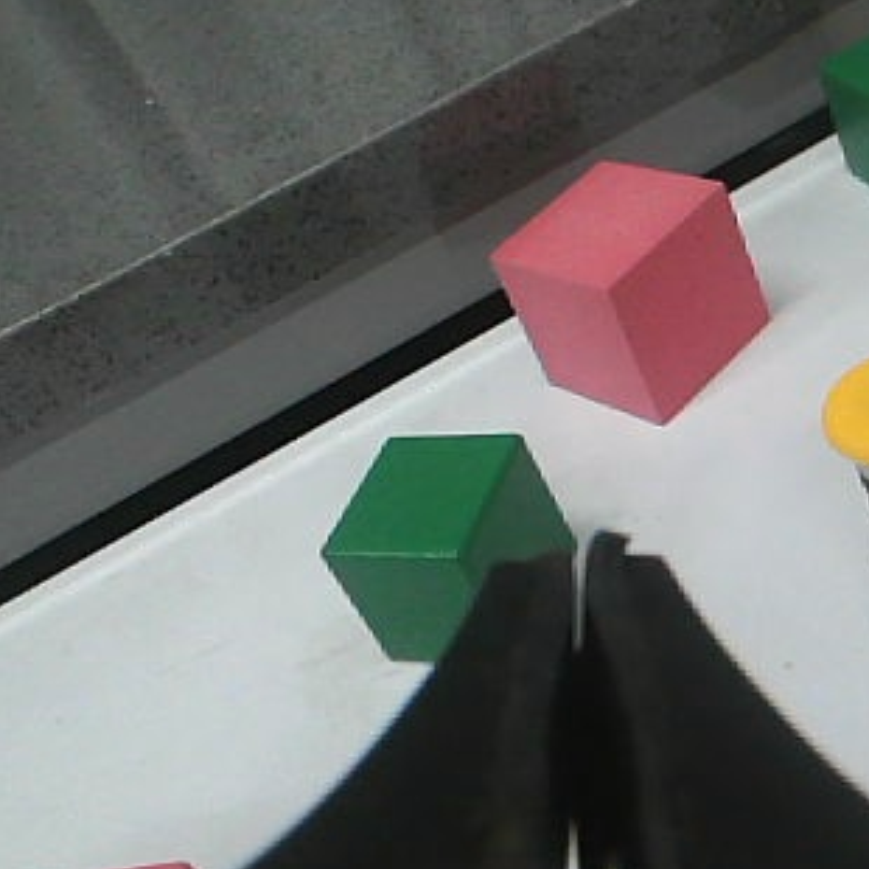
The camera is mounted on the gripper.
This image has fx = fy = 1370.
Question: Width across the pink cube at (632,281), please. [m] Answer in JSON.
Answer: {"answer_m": 0.087}

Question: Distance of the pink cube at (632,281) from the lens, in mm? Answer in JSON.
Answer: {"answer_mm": 435}

